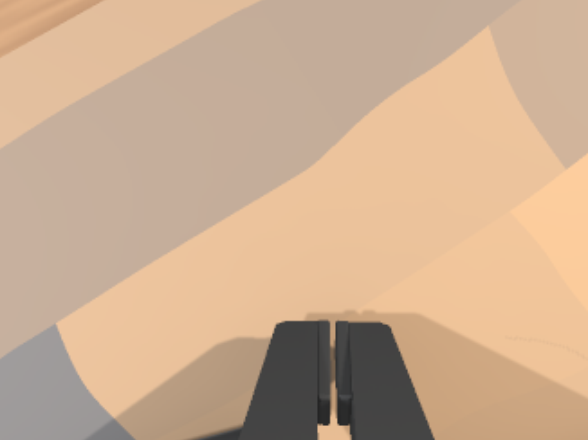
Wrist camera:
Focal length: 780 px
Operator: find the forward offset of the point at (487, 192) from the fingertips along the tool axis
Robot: Around 0.7in forward.
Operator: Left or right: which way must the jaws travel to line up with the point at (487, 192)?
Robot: Right.
